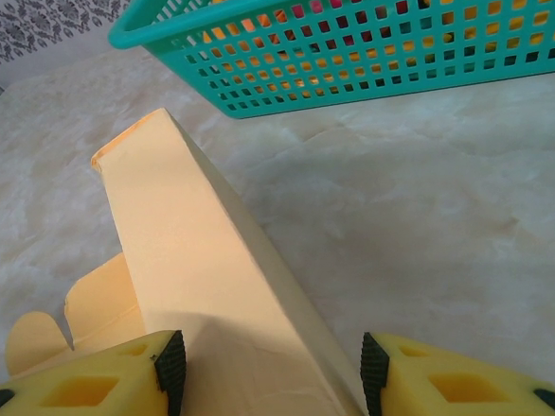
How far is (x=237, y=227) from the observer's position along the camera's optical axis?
11.8cm

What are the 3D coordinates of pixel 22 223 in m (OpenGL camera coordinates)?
(-0.249, -0.015, -0.358)

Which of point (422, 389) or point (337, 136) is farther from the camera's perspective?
point (337, 136)

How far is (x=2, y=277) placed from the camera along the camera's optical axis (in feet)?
1.04

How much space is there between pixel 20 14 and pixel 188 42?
0.47 metres

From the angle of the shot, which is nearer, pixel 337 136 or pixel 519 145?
pixel 519 145

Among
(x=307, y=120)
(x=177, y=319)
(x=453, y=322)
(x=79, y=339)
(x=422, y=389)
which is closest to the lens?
(x=422, y=389)

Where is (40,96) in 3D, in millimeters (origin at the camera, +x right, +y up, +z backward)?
(-359, 168, -556)

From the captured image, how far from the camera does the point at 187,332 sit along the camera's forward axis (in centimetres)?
10.1

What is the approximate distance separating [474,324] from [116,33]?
0.884 ft

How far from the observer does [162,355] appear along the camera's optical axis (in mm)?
76

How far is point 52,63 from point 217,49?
500mm

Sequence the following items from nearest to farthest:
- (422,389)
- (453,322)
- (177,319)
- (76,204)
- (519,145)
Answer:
(422,389), (177,319), (453,322), (519,145), (76,204)

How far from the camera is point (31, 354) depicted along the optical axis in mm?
225

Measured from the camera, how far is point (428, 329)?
16.7 cm

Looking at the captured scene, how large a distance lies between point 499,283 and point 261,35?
184mm

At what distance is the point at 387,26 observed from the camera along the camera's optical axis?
21.2 cm

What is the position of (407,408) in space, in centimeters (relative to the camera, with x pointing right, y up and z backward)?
(2.3, -3.5, -6.5)

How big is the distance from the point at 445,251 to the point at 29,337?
25.0 centimetres

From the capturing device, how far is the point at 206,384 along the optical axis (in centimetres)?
9.1

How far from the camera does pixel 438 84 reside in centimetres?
24.3

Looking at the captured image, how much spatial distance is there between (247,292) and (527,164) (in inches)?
6.87

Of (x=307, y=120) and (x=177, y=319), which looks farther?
(x=307, y=120)
